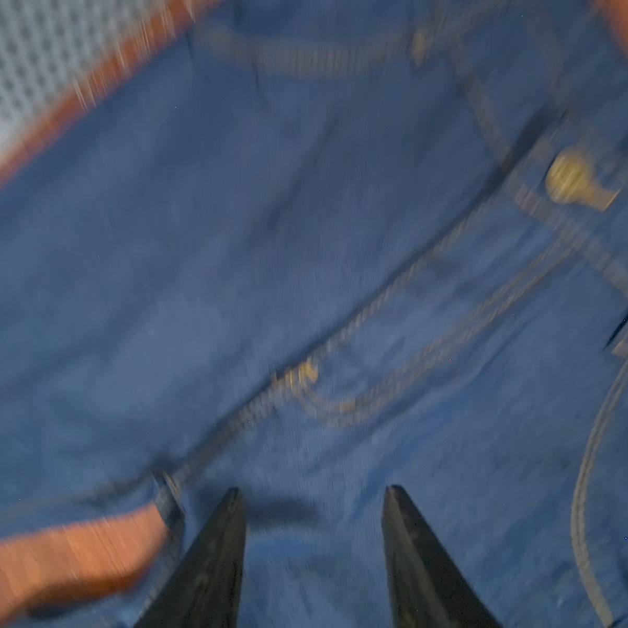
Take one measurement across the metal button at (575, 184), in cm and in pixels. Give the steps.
Physical span ≈ 3.3 cm
Edge pixels: (552, 160), (601, 211)
Span in the image = √((601 − 552)² + (211 − 160)²) = 71 px
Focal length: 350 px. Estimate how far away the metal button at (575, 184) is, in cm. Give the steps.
Depth = focal length × physical span ÷ span in the image = 350 × 3.3 ÷ 71 = 16.3 cm
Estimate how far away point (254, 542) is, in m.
0.22
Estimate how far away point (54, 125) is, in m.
0.23
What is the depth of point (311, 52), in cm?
20.0
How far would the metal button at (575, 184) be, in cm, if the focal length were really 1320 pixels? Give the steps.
Depth = focal length × physical span ÷ span in the image = 1320 × 3.3 ÷ 71 = 61.4 cm
